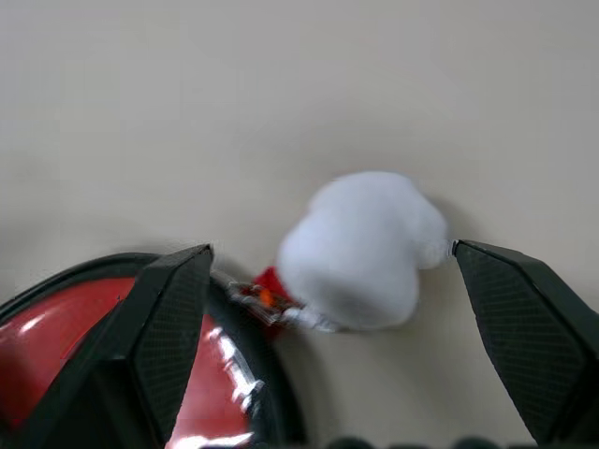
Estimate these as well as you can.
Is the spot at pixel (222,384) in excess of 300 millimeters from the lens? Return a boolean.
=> False
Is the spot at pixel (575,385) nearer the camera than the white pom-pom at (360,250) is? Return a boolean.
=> True
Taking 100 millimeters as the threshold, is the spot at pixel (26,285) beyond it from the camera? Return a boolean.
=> True
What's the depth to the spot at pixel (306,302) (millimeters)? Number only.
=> 146
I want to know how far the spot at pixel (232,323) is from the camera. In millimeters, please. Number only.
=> 148
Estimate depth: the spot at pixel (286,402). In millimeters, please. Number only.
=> 136
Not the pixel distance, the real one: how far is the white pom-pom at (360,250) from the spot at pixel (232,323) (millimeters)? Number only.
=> 60
